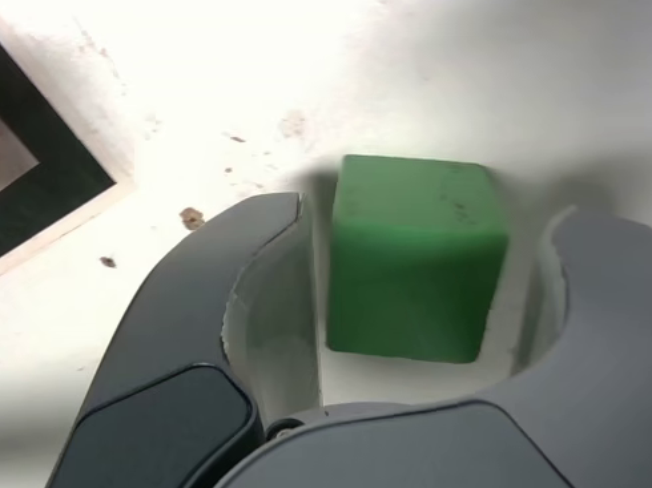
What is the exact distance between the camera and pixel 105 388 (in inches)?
2.80

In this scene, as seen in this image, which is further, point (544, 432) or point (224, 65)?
point (224, 65)

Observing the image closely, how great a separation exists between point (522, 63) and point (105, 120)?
11.7 centimetres

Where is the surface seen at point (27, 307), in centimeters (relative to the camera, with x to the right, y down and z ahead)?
(-11.6, 2.5, 19.6)

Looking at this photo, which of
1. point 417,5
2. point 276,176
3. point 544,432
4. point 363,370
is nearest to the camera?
point 544,432

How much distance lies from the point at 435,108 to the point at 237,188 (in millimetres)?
63

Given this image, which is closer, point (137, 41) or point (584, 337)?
point (584, 337)

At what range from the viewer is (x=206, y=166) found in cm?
15.7

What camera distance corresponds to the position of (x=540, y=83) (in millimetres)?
136

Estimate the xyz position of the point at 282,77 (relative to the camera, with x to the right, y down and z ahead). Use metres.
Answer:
(-0.012, -0.045, 0.141)

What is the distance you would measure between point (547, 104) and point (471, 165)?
2.4 centimetres

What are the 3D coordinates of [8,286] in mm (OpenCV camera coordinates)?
(-120, 16, 191)

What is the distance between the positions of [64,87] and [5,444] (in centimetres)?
19.2

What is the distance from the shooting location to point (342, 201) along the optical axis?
12.5 cm

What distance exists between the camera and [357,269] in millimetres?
120

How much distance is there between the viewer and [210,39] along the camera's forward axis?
137 millimetres

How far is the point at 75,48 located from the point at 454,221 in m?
0.113

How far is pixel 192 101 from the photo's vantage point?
0.147 meters

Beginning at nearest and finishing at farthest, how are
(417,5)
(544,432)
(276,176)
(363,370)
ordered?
(544,432) < (417,5) < (276,176) < (363,370)

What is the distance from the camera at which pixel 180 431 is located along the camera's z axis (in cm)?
6.5

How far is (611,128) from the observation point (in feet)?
0.459

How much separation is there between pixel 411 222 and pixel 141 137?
0.288ft
